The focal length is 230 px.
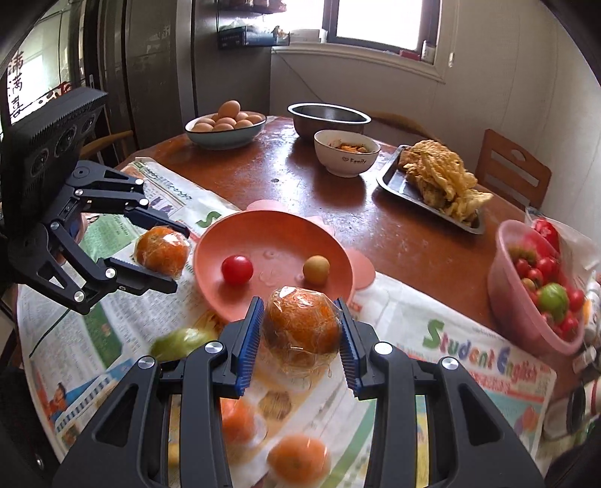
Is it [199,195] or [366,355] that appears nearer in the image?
[366,355]

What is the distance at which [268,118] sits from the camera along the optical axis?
0.624m

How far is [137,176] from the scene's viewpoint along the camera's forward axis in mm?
356

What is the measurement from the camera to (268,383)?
0.506 ft

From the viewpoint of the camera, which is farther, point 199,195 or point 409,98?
point 409,98

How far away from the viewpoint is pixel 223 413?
0.107 m

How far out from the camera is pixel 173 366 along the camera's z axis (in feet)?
0.234

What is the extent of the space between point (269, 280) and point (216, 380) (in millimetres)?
155

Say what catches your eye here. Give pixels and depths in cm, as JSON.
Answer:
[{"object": "bench", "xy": [394, 233], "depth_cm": 28.6}, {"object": "small brown fruit", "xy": [316, 268], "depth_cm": 20.6}, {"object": "newspaper", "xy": [443, 337], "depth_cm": 17.7}, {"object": "cherry tomato", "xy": [236, 268], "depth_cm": 19.9}]

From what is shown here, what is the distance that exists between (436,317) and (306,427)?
0.157 metres

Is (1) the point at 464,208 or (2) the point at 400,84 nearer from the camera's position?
(1) the point at 464,208

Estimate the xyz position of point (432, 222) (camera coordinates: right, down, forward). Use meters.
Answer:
(0.208, -0.039, 0.311)

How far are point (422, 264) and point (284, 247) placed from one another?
0.167 m

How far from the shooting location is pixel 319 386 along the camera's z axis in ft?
0.506

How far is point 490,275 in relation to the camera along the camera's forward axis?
0.723 ft

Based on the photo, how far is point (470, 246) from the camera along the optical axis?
281 mm

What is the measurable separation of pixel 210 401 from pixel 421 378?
0.070m

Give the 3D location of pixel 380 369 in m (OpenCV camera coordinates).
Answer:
(0.030, 0.043, 0.070)
